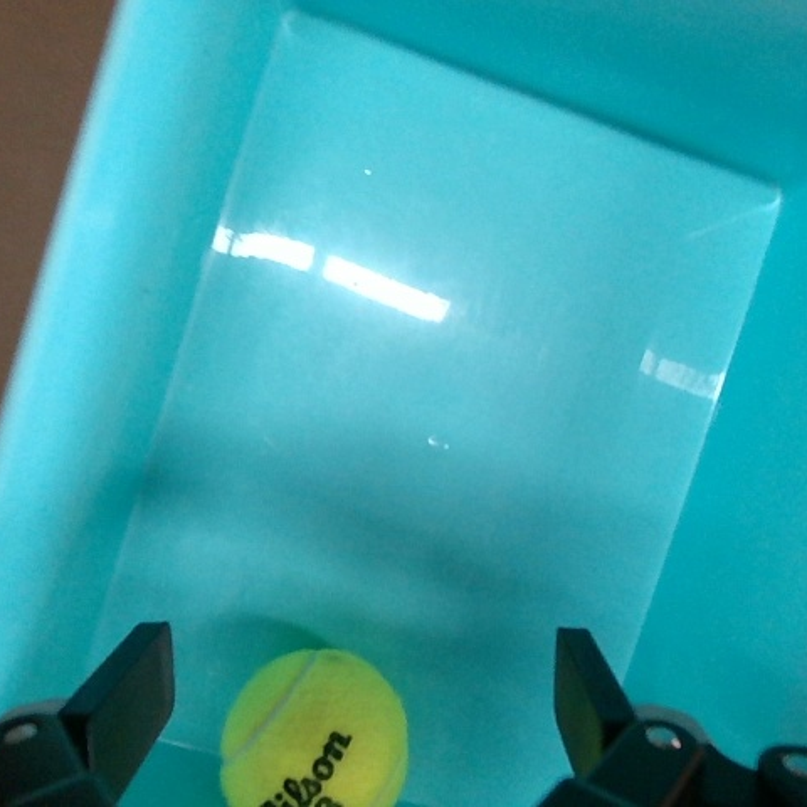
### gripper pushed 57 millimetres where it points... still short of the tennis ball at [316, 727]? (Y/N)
N

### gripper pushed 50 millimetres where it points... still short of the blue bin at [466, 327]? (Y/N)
Y

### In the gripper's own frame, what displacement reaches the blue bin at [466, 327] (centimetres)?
Right 3.4 centimetres, then up 8.0 centimetres, then forward 11.0 centimetres

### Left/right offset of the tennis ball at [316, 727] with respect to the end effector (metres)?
Left 0.020 metres

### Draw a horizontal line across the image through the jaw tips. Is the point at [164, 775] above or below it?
Below

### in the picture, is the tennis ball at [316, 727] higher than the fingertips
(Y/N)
N

